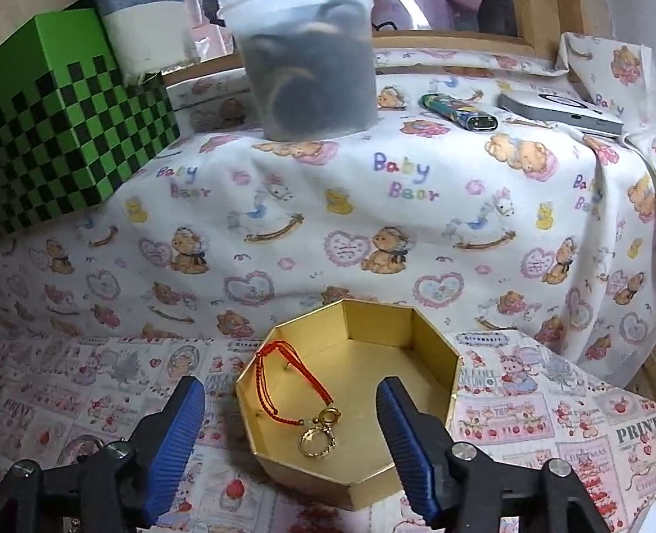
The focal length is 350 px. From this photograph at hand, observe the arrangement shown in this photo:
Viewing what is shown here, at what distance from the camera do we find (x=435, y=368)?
20.2cm

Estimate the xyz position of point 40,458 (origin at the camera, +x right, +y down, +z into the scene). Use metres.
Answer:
(-0.217, 0.145, 0.164)

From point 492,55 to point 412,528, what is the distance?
0.344 m

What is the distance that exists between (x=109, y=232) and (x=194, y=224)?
0.232ft

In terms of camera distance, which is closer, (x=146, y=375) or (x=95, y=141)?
(x=95, y=141)

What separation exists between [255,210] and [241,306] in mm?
79

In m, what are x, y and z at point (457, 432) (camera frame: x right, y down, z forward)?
(0.077, 0.093, 0.173)

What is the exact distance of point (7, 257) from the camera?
22.7cm

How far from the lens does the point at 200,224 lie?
0.684ft

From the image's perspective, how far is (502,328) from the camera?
0.808ft

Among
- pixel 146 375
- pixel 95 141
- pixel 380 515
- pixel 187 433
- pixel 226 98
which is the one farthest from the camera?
pixel 226 98

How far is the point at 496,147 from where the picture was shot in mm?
168

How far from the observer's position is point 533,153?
0.542 feet

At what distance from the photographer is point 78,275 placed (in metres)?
0.238

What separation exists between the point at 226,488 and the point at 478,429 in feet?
0.500

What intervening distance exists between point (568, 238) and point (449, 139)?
4.34 inches

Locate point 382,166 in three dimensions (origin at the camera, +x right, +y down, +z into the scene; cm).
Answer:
(2.9, -5.3, 17.6)

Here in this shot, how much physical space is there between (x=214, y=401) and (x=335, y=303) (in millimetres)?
107

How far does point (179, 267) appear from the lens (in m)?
0.226

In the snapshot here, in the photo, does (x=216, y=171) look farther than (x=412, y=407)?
Yes

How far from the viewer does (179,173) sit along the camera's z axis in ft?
0.621

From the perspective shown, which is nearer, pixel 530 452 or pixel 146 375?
pixel 530 452

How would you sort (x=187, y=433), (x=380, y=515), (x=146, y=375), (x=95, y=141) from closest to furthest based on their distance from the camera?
(x=187, y=433) → (x=380, y=515) → (x=95, y=141) → (x=146, y=375)
